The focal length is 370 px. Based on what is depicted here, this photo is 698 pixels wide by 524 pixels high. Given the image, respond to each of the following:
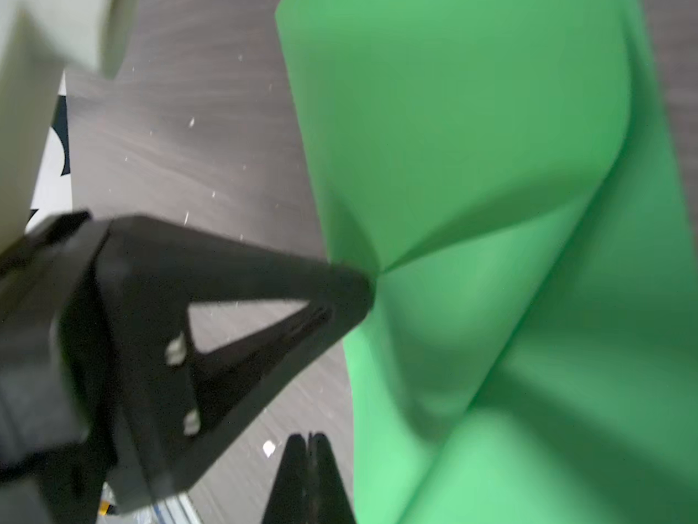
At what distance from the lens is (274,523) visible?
67 mm

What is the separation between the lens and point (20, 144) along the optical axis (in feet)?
0.240

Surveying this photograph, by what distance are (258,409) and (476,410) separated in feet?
0.208

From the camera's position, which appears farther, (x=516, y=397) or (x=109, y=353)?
(x=516, y=397)

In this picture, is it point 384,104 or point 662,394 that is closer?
point 662,394

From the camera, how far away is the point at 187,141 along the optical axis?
0.218m

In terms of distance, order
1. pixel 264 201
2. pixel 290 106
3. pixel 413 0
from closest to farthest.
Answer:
pixel 413 0
pixel 290 106
pixel 264 201

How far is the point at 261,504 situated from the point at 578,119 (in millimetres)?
218

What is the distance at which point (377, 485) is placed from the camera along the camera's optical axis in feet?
0.458

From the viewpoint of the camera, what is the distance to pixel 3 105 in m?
0.063

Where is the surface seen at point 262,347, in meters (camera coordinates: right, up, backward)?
(-0.029, -0.025, -0.120)

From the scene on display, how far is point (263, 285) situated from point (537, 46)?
84 mm

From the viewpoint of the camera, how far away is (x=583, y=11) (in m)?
0.078

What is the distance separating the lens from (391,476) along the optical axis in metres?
0.135

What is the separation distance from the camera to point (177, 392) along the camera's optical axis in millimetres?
94

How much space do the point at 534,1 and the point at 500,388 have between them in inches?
3.47

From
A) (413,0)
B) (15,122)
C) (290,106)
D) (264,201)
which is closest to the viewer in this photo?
(15,122)

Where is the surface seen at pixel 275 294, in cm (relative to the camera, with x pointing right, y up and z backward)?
(-2.1, -0.8, -10.4)

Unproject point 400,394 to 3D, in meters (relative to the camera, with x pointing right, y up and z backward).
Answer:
(0.016, -0.040, -0.127)

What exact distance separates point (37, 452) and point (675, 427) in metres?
0.120

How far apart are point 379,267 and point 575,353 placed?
57 mm

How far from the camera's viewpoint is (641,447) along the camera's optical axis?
87mm

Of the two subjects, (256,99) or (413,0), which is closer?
(413,0)
